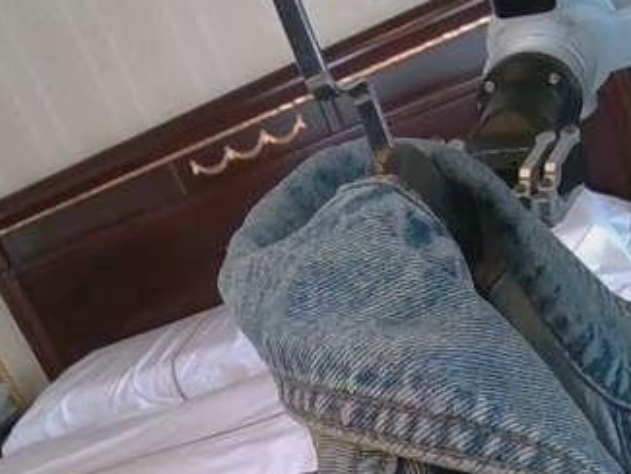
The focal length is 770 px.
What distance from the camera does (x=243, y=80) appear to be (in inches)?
80.72

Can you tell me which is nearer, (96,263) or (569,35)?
(569,35)

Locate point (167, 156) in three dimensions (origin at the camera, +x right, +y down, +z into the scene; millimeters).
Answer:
(-397, -214, 2113)

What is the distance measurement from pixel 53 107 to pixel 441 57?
1.090 metres

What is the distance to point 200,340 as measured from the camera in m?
1.919

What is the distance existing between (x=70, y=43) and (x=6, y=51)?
7.99 inches

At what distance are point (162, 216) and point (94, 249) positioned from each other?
250 mm

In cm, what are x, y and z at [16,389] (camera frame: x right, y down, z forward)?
(-98.2, 50.2, 250.2)

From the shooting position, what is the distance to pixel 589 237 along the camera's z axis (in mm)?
1504

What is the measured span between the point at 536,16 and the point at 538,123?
0.097m

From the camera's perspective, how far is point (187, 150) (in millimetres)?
2094

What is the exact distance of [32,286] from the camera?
2354 millimetres

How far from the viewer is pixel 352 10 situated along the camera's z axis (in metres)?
1.938

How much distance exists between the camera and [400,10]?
191.1cm

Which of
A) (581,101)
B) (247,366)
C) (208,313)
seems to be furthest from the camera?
(208,313)

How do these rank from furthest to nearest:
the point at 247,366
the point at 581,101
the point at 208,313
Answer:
1. the point at 208,313
2. the point at 247,366
3. the point at 581,101

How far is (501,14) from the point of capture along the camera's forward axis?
0.522 meters

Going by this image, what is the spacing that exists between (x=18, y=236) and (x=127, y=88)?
574mm

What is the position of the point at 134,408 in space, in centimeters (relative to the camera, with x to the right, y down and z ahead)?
(-43.7, 41.7, 183.6)

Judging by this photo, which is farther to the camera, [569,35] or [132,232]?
[132,232]

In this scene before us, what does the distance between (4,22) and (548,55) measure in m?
2.010

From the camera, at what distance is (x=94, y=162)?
2170mm

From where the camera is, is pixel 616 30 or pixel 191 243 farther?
pixel 191 243
